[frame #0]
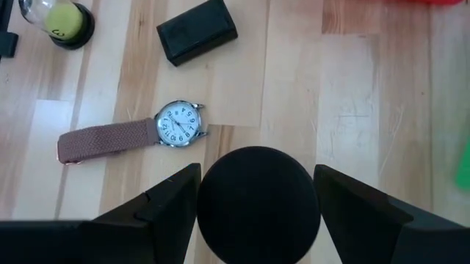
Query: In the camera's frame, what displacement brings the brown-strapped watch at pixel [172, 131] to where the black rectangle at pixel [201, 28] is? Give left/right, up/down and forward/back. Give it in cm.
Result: right 2.3 cm, then up 8.3 cm, then forward 0.1 cm
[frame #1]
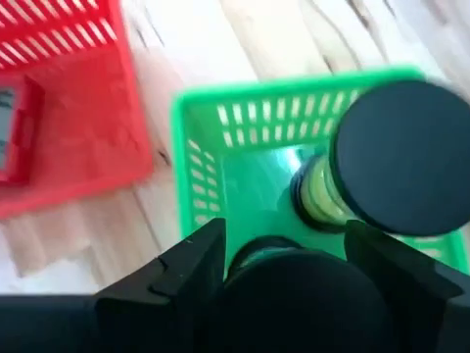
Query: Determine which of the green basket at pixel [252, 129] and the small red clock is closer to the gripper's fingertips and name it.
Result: the green basket
